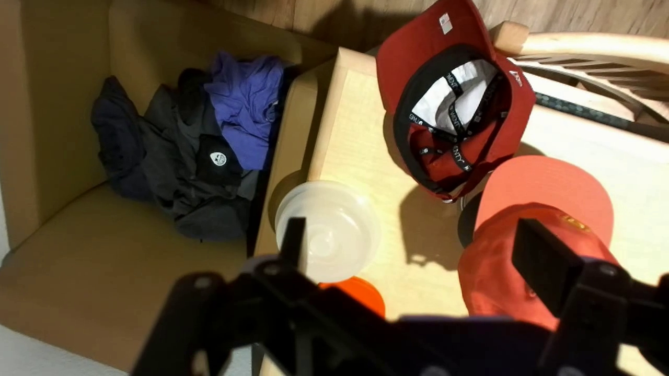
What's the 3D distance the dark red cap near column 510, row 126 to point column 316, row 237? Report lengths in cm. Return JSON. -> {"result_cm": 35.5}
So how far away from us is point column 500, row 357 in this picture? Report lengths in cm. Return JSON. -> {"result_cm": 8.4}
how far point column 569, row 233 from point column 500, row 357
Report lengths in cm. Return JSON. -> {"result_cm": 38.6}
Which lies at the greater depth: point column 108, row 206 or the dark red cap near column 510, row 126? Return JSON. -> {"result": "point column 108, row 206"}
